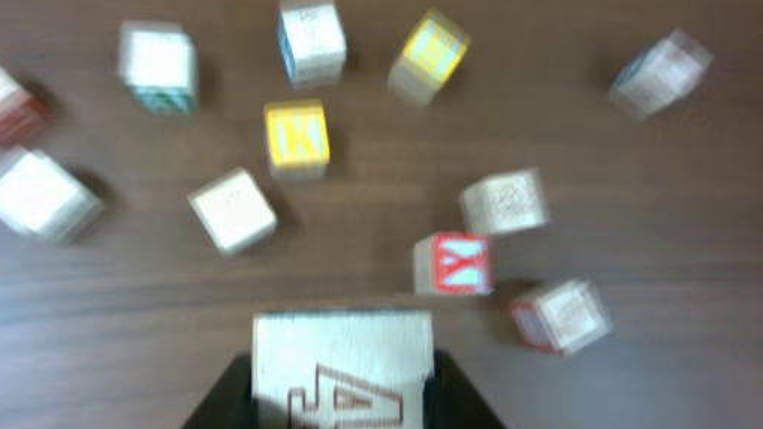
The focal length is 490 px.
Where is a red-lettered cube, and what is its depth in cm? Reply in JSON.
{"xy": [452, 265], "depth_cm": 25.5}
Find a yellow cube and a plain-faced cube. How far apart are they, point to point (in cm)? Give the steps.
Yellow cube: pixel (296, 139), depth ≈ 25.6 cm
Plain-faced cube: pixel (232, 210), depth ≈ 24.2 cm
Difference in the image plane ≈ 4.8 cm
Depth difference = 25.6 − 24.2 = 1.4 cm
Total distance = √(difference in the image plane² + depth difference²) = √(4.8² + 1.4²) = 5.0 cm
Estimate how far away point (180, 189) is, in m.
0.270
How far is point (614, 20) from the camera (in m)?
0.354
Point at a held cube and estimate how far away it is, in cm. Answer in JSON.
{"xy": [344, 363], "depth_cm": 7.9}
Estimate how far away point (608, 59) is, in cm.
34.4
